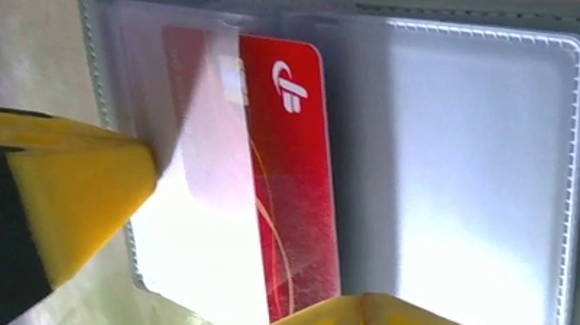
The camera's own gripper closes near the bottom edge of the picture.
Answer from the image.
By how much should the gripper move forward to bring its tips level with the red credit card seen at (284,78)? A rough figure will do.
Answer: 4 centimetres
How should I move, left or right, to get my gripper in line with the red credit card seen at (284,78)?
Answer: left
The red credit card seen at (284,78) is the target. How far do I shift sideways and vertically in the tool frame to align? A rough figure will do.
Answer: left 2 centimetres; up 3 centimetres
